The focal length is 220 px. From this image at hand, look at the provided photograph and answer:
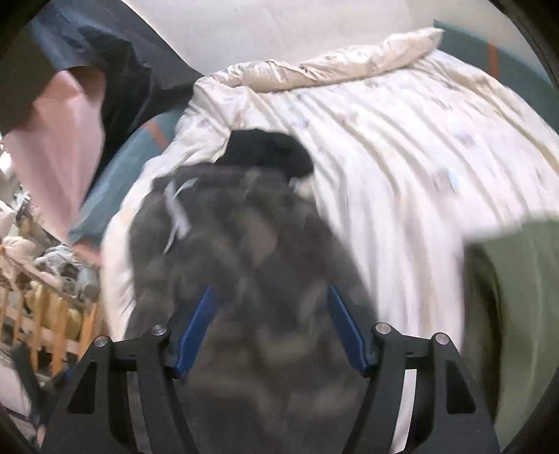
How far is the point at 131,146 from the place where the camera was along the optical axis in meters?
0.535

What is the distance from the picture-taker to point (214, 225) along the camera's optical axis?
31.7cm

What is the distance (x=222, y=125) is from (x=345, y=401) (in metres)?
0.771

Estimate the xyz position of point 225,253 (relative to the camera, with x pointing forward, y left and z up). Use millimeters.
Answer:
(304, 65, -29)

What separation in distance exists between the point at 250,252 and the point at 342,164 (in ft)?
0.740

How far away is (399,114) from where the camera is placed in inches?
14.99

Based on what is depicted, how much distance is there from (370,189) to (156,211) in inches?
14.12

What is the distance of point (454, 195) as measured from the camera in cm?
23.2

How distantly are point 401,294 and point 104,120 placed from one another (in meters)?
0.984

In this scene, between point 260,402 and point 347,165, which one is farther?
point 347,165

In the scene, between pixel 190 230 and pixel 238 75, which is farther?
pixel 238 75

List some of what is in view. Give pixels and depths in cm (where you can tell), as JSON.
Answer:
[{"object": "wooden rail", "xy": [52, 321]}, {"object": "black cloth", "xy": [269, 154], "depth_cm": 42.7}, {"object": "pants", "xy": [245, 262], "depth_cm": 29.8}]

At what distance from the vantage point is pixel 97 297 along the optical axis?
126.7cm

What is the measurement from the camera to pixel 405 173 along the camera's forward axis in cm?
29.1

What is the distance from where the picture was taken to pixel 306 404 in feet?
0.604

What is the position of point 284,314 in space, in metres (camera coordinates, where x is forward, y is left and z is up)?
(0.257, -0.018, -0.104)

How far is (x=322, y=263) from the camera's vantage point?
0.262 metres

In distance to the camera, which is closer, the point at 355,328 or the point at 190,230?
the point at 355,328
